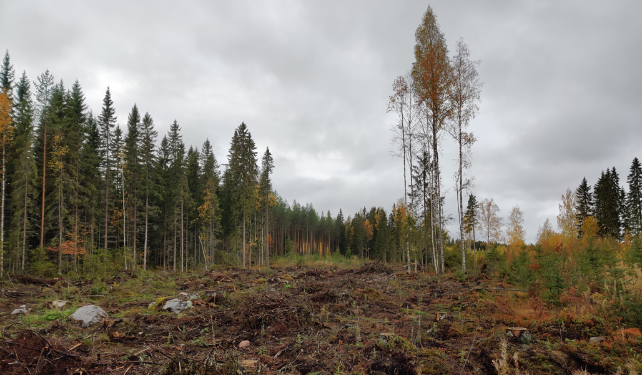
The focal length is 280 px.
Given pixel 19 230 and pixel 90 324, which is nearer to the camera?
pixel 90 324

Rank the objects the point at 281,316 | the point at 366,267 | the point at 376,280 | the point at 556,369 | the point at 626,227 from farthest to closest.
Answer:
the point at 626,227, the point at 366,267, the point at 376,280, the point at 281,316, the point at 556,369

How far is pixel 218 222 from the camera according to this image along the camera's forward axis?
125ft

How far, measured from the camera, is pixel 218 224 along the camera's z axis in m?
39.2

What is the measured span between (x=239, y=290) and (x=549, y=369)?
443 inches

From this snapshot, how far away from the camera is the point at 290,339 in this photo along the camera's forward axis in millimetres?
6348

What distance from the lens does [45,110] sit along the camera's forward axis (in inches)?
926

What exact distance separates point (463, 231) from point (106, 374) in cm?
1754

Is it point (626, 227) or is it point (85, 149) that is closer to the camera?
point (85, 149)

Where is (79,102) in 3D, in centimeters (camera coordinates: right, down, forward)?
(-2639, -930, 3052)

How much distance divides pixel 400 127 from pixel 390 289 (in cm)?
1221

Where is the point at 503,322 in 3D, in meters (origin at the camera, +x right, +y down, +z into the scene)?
(4.30, 3.19, 6.59)

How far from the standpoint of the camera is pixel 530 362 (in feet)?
14.5

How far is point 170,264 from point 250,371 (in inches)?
1631

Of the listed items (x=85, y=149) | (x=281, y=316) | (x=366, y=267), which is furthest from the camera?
(x=85, y=149)

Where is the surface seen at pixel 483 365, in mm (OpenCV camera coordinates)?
(2668, 2914, 4590)

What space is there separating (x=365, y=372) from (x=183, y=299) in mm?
8282

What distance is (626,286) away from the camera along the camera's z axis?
283 inches

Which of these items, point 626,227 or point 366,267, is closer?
point 366,267

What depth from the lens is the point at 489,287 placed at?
443 inches

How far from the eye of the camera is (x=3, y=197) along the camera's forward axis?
2006 cm

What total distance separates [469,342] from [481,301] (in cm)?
406

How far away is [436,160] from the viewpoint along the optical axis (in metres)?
17.7
